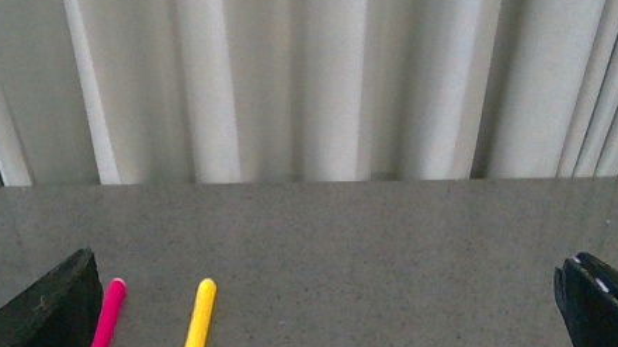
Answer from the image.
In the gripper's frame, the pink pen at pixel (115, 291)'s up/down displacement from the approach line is 29.3 cm down.
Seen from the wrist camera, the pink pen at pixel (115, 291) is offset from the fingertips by 15.0 cm to the left.
